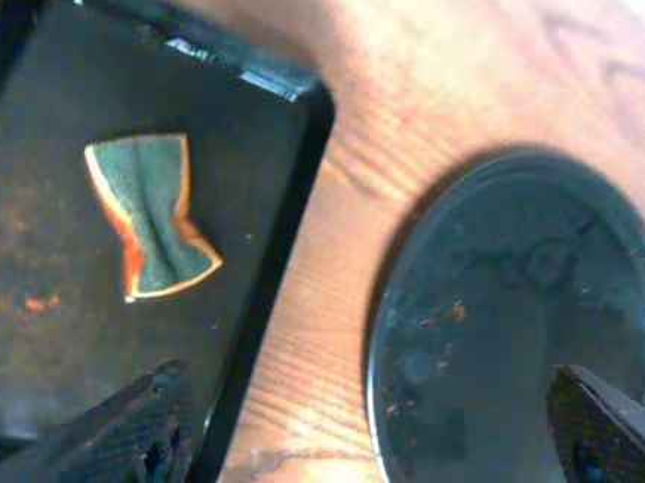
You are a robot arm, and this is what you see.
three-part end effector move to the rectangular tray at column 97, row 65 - 16.7 cm to the left, then 2.7 cm up, then 23.0 cm forward
